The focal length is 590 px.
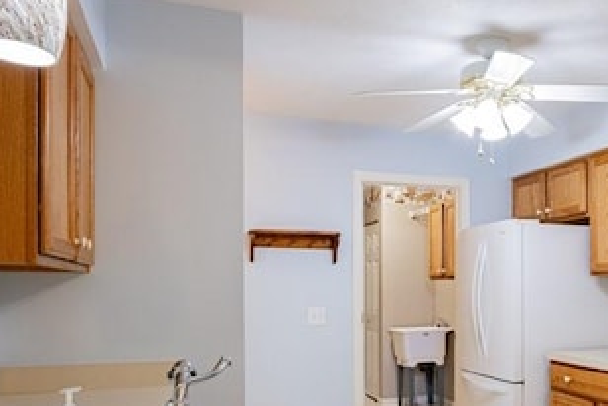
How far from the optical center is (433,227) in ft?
19.1

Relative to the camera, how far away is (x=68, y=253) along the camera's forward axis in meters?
1.91

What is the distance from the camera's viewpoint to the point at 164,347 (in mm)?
2508

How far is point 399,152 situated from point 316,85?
39.6 inches

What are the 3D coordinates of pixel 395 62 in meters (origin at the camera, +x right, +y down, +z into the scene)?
(0.48, -0.70, 3.08)

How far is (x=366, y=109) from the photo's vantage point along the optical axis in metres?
3.82

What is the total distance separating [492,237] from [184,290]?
6.35 feet

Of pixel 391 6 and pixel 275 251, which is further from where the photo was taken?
pixel 275 251

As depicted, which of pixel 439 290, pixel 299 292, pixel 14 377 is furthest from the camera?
pixel 439 290

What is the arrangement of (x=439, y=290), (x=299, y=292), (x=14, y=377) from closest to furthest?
(x=14, y=377), (x=299, y=292), (x=439, y=290)

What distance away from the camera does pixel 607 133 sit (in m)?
3.30

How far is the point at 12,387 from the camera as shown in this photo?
2372mm

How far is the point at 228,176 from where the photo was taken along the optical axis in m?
2.66

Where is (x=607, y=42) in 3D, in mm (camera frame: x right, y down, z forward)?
(1438, -764, 2720)

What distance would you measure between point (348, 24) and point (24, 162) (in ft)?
5.04

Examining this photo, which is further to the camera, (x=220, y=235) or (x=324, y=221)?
(x=324, y=221)

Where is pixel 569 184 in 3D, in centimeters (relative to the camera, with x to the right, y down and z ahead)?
(170, -13, 361)

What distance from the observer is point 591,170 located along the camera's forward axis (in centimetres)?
343

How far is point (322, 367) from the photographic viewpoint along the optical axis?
381 cm

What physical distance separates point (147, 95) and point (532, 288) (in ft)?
7.36

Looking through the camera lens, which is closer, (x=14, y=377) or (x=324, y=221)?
(x=14, y=377)

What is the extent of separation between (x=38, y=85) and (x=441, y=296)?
17.3 ft

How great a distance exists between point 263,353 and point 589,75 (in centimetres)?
255
